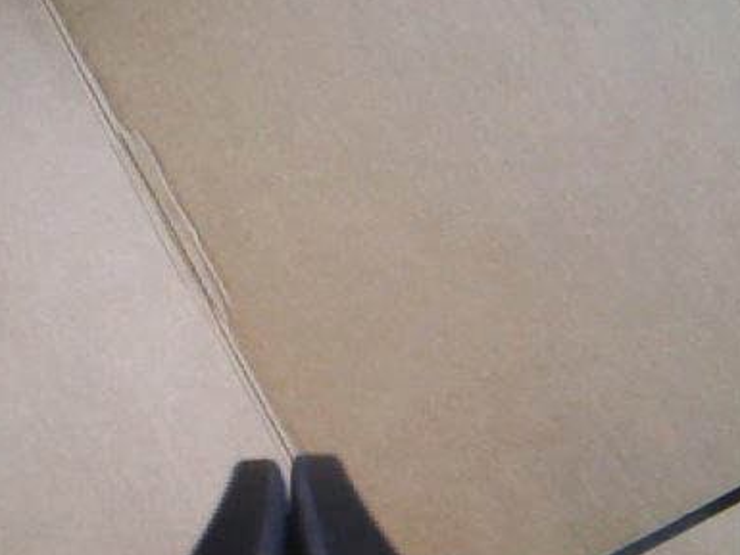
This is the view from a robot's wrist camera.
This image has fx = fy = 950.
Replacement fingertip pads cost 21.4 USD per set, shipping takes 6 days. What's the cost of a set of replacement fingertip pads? 21.4 USD per set
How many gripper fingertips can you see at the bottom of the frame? There are two gripper fingertips.
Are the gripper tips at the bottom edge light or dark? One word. Dark
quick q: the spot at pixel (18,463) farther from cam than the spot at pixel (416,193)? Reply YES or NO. NO
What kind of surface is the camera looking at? It's a mostly plain beige surface with a slanted seam or edge running across it.
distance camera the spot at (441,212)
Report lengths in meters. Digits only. 0.339
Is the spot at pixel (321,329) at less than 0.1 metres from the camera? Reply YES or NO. NO
